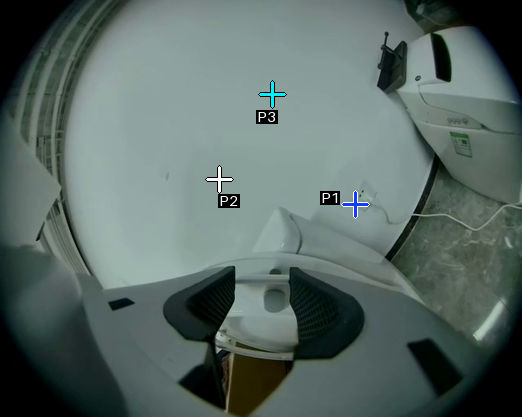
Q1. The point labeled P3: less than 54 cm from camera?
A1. yes

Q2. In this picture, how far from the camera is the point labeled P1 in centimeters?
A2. In camera coordinates, the point labeled P1 has a depth of 36.1 cm.

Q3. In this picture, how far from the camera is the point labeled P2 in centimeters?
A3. Measured from the camera, the point labeled P2 is 34.6 cm away.

